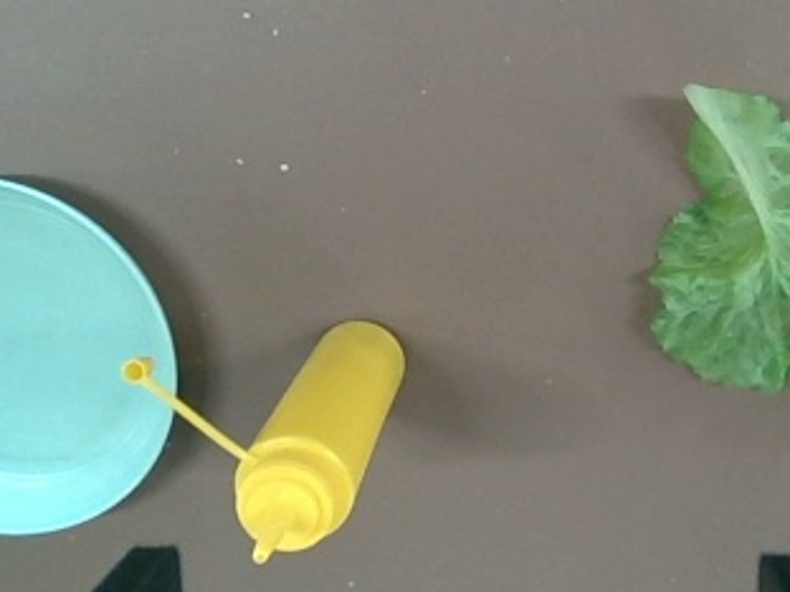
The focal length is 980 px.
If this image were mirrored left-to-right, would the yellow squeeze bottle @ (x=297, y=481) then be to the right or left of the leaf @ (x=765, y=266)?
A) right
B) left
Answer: A
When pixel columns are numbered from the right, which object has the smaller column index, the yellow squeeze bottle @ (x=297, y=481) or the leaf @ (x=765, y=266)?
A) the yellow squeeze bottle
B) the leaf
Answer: B
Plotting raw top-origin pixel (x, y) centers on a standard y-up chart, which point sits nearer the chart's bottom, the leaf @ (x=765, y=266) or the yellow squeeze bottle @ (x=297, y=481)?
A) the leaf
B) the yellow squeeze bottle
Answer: A
